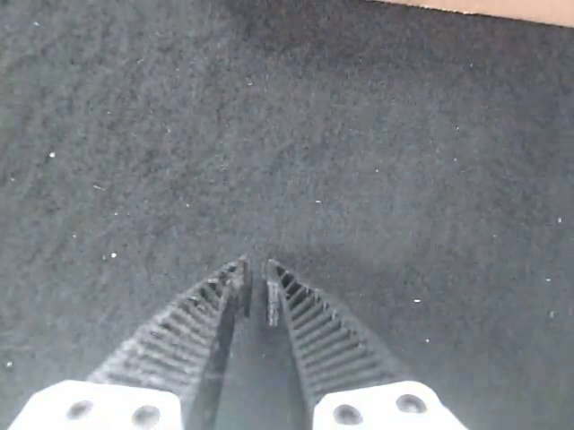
### Camera-to-surface at (30,329) range?
(a) 7.5 cm
(b) 27.6 cm
(c) 14.4 cm
c

### Camera-to-surface at (71,260) range?
(a) 1.7 cm
(b) 14.6 cm
(c) 3.5 cm
(d) 7.2 cm
b

### Camera-to-surface at (170,28) range?
(a) 29.1 cm
(b) 15.4 cm
b

### Camera-to-surface at (275,222) range?
(a) 14.7 cm
(b) 32.8 cm
(c) 21.9 cm
a

### Camera-to-surface at (206,104) range?
(a) 32.6 cm
(b) 15.4 cm
b

